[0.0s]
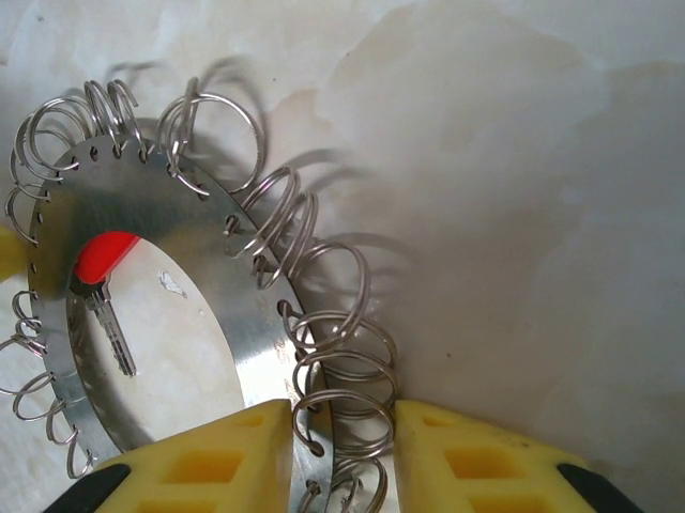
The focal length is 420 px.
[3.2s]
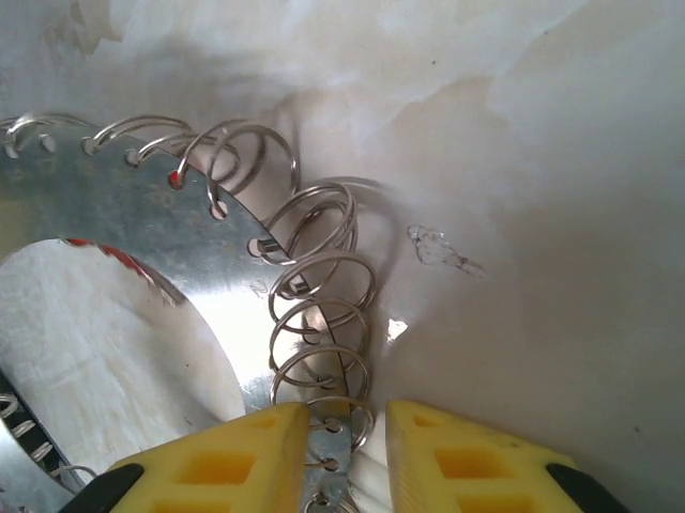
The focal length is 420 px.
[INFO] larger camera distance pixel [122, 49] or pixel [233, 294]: Pixel [122, 49].
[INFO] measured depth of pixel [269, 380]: 10.0 centimeters.
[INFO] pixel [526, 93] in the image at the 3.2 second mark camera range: 6.5 centimeters.
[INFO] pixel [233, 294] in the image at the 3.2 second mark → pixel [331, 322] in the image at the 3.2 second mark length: 2.3 centimeters.
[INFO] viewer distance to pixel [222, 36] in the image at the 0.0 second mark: 9.5 centimeters.
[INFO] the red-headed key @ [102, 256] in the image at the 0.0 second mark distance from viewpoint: 13.5 centimeters.
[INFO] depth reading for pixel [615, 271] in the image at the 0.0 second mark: 6.5 centimeters.
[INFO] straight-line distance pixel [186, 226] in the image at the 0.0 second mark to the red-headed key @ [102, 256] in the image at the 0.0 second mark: 4.7 centimeters.
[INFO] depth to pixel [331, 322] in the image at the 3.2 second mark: 9.7 centimeters.
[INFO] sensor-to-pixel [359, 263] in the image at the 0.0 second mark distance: 8.9 centimeters.
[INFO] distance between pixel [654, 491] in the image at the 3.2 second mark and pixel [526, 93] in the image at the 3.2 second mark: 6.4 centimeters.
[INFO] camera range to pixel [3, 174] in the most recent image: 9.6 centimeters.
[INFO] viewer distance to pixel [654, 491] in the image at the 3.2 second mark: 6.3 centimeters.
